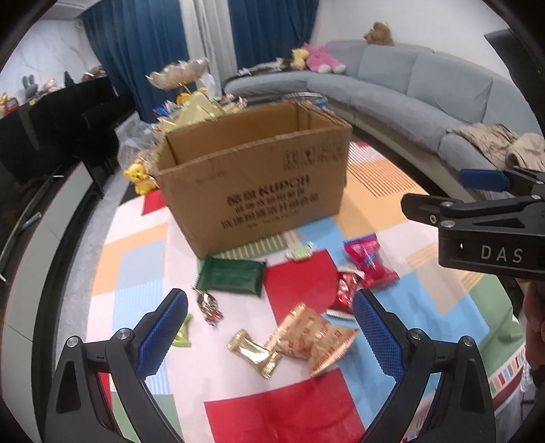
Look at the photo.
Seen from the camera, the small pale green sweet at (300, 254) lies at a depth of 27.5 cm.
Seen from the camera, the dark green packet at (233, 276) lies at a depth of 26.2 cm.
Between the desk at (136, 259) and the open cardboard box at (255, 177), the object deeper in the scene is the desk.
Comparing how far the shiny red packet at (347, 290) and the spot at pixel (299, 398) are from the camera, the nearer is the spot at pixel (299, 398).
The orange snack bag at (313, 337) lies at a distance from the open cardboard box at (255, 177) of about 17.4 cm.
